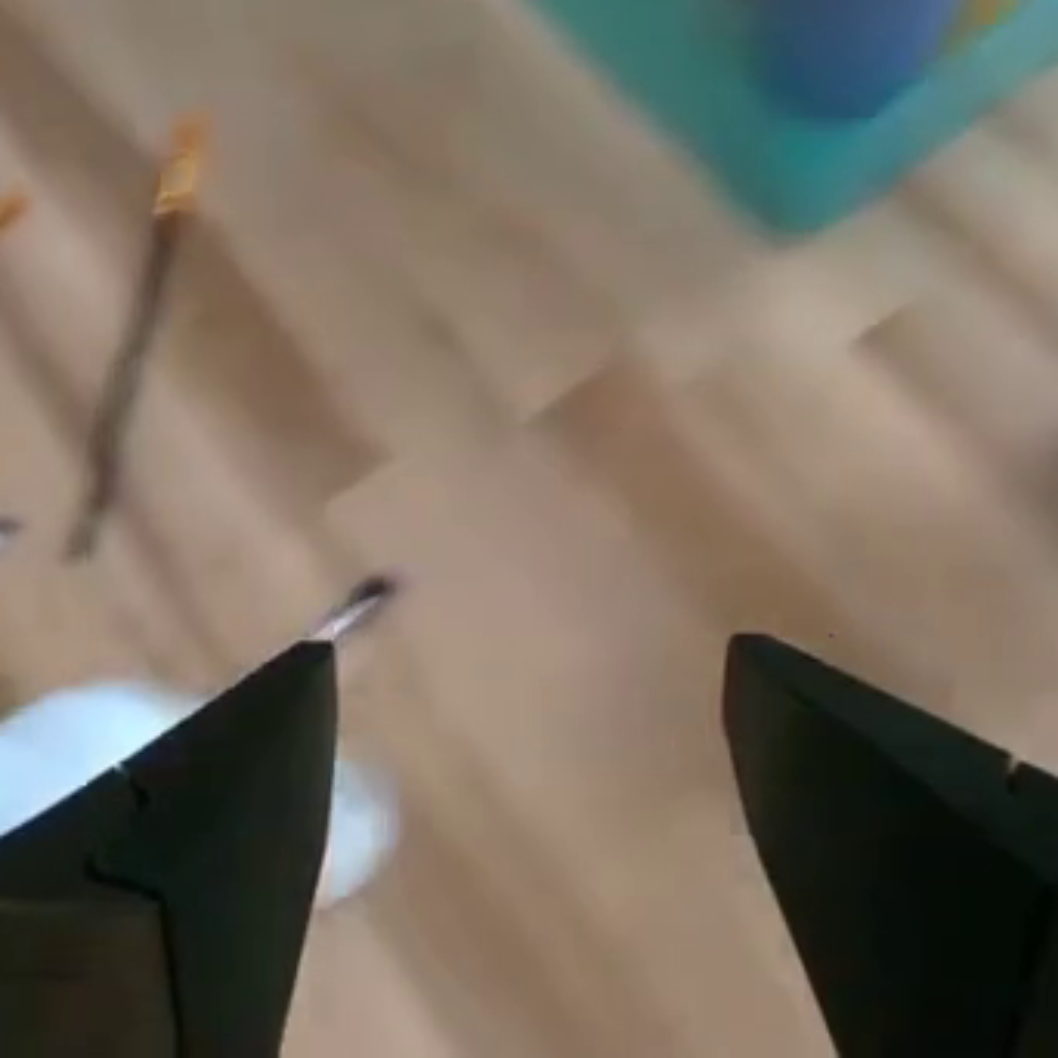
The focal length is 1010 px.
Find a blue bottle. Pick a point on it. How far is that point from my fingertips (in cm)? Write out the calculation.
Where the fingertips would meet: pixel (552, 671), depth ≈ 10.9 cm
Blue bottle: pixel (861, 1), depth ≈ 24.2 cm
Ahead = object depth − fingertip depth = 24.2 − 10.9 = 13.3 cm
Right of the fingertips ≈ 8.8 cm
Down from the fingertips ≈ -14.0 cm
Straight-line distance = √(ahead² + right² + down²) = √(13.3² + 8.8² + (-14.0)²) = 21.2 cm
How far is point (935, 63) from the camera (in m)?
0.27
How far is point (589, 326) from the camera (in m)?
0.33
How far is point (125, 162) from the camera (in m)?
0.38
